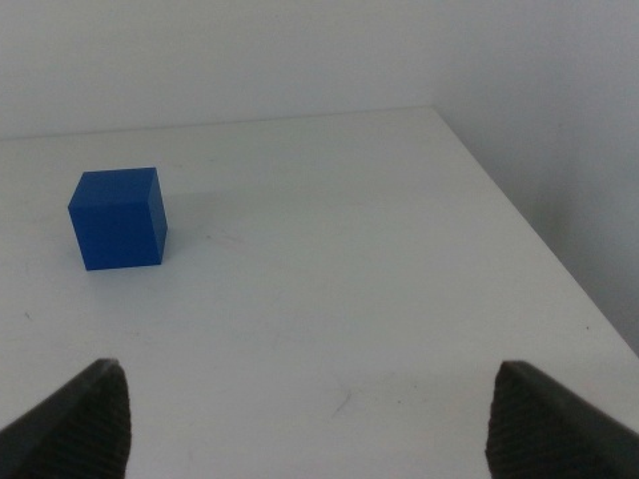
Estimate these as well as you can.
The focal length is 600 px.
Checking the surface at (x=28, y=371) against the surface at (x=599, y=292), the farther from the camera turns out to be the surface at (x=599, y=292).
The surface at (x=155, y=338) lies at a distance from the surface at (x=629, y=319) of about 17.5 inches.
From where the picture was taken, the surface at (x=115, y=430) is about 4.1 inches away.
